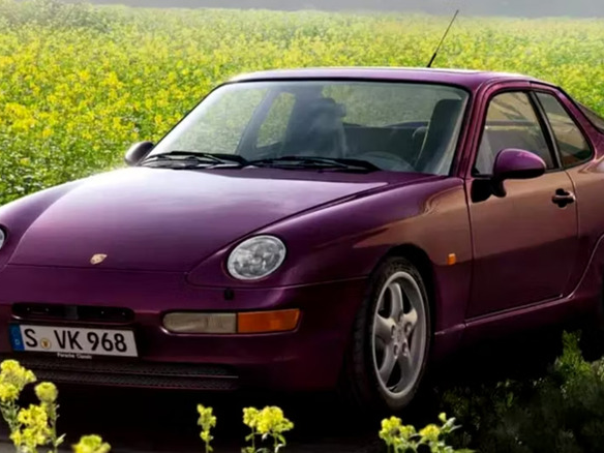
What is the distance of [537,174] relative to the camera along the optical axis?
11.3 metres

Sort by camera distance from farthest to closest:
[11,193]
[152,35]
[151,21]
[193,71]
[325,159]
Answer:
1. [151,21]
2. [152,35]
3. [193,71]
4. [11,193]
5. [325,159]

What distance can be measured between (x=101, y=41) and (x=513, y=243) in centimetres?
4110

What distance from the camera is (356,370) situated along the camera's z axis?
9699mm

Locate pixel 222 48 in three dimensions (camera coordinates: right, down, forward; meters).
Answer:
(-1.64, -3.71, 53.53)

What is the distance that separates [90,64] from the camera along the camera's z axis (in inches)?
1497

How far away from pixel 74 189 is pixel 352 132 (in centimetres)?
141

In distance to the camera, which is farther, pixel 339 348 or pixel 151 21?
pixel 151 21

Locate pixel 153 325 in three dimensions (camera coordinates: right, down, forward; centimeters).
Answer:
(-54, 36, 933)

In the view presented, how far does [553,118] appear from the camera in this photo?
43.0 ft

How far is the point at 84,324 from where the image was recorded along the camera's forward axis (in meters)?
9.44

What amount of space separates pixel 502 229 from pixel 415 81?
870mm

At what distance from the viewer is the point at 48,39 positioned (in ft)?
159

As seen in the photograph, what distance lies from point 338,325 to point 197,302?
1.91ft

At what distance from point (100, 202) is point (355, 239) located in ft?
3.88

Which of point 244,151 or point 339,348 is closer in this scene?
point 339,348

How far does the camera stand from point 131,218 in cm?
1003

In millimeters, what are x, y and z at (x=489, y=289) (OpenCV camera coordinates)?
(822, 274, 11297)

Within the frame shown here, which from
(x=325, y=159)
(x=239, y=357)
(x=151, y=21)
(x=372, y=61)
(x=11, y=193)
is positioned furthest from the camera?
(x=151, y=21)

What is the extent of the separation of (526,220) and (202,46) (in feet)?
141

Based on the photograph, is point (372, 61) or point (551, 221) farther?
point (372, 61)

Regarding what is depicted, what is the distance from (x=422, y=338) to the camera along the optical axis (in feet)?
34.1

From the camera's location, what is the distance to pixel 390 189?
10.5 m
